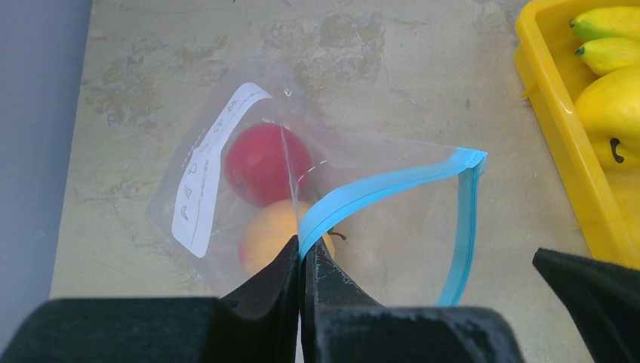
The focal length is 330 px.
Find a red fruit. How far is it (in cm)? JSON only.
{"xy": [256, 165], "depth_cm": 27.8}
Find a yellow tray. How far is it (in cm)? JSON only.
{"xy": [603, 193], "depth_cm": 23.0}
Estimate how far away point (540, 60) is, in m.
0.255
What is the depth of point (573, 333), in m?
0.272
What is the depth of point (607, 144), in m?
0.251
